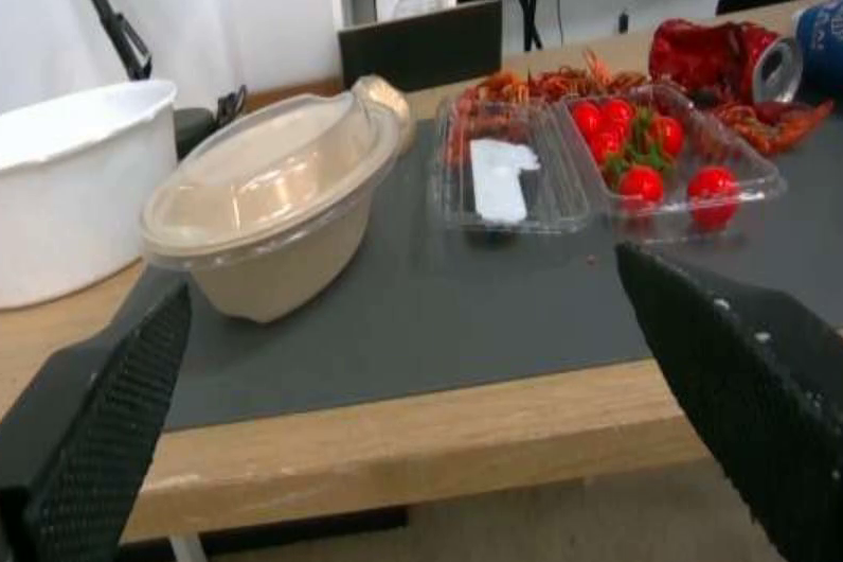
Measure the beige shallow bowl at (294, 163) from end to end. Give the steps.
Physical size ≈ 17.6 cm
Edges: (205, 292), (344, 93)
Apparent size = √((344 - 205)² + (292 - 93)²) = 243 px
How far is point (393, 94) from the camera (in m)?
0.505
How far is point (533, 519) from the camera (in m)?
1.074
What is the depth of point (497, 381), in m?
0.250
